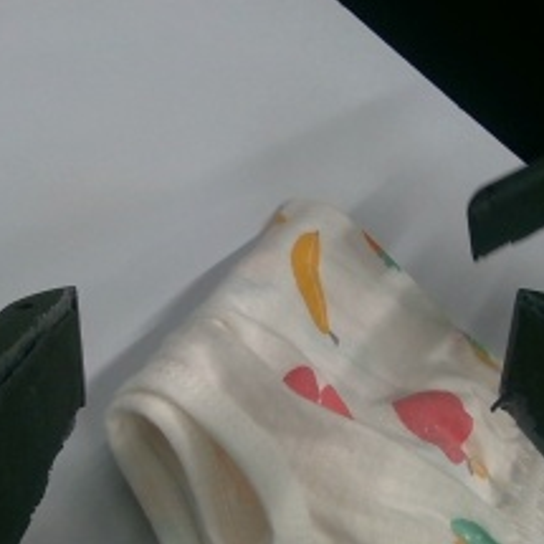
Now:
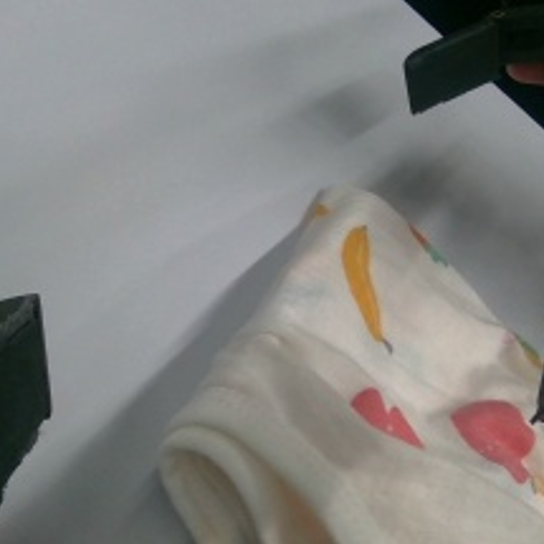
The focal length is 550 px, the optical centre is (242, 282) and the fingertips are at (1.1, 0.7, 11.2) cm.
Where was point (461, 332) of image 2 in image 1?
[410, 330]
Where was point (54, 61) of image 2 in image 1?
[37, 85]
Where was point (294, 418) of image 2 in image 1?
[227, 387]
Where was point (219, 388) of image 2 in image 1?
[161, 360]
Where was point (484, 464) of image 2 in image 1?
[420, 444]
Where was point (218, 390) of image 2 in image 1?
[161, 362]
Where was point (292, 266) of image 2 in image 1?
[242, 263]
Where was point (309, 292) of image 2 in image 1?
[256, 285]
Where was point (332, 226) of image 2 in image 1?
[286, 231]
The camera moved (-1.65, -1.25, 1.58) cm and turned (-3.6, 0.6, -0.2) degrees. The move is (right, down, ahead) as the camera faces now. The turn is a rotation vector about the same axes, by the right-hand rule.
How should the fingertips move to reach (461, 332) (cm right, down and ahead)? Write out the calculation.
Match in image 1: (410, 330)
Lens distortion: small
With the camera's turn undone = (410, 330) rotated by (3.6, -0.6, 0.2) degrees = (403, 296)
Shift in x = 403 − 461 = -58 px
Pixels from centre = 403 − 242 = 161 px
Depth = (focal length × move right − pixels from centre × move ahead) / shift = (550 × (-1.65) − 161 × 1.58) / (-58) = (-907.5 − 254.38) / (-58) = -1161.88 / (-58) = 20.0 cm
Right of the camera = (x − centre x) × depth / focal length = (461 − 242) × 20.0 / 550 = 8.0 cm
Down from the camera = (y − centre y) × depth / focal length = (332 − 282) × 20.0 / 550 = 1.8 cm
From the fingertips = (right, down, depth) − fingertips = (8.0, 1.8, 20.0) − (1.1, 0.7, 11.2) = (6.9, 1.1, 8.8) cm
Would the fingertips close on that exact spot? no
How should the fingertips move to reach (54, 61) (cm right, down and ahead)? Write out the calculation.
Match in image 1: (37, 85)
Lens distortion: small
With the camera's turn undone = (37, 85) rotated by (3.6, -0.6, 0.2) degrees = (26, 43)
Shift in x = 26 − 54 = -28 px
Pixels from centre = 26 − 242 = -216 px
Depth = (focal length × move right − pixels from centre × move ahead) / shift = (550 × (-1.65) − (-216) × 1.58) / (-28) = (-907.5 − (-341.28)) / (-28) = -566.22 / (-28) = 20.2 cm
Right of the camera = (x − centre x) × depth / focal length = (54 − 242) × 20.2 / 550 = -6.9 cm
Down from the camera = (y − centre y) × depth / focal length = (61 − 282) × 20.2 / 550 = -8.1 cm
From the fingertips = (right, down, depth) − fingertips = (-6.9, -8.1, 20.2) − (1.1, 0.7, 11.2) = (-8.0, -8.8, 9.0) cm
Would the fingertips close on that exact spot? no
